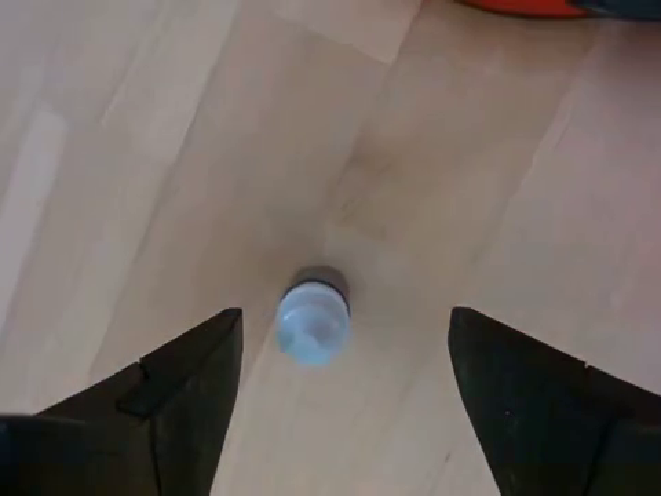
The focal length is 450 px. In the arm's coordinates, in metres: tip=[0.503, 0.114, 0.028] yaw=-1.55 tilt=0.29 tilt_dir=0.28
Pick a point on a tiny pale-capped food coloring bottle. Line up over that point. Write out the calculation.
Tiny pale-capped food coloring bottle: pixel (313, 321)
Where the gripper would land: (350, 320)
Gap right in the picture ~ -0.010 m
Gap up in the picture ~ 0.000 m
Picture right, in the arm's axes = (cos(yaw), sin(yaw)) = (cos(-1.55), sin(-1.55)) = (0.021, -1.000)
Picture up, in the arm's axes = (-sin(yaw), cos(yaw)) = (1.000, 0.021)
Move = gap right * picture right + gap up * picture up = -0.010 * (0.021, -1.000) + 0.000 * (1.000, 0.021) = (0.000, 0.010) m
Goal = tip + move = (0.503, 0.114) + (0.000, 0.010) = (0.503, 0.124) m
Length of the move = sqrt(0.000**2 + 0.010**2) = 0.010 m
Lined up to begin with (within 0.02 m)? 0.010 < 0.02, so yes
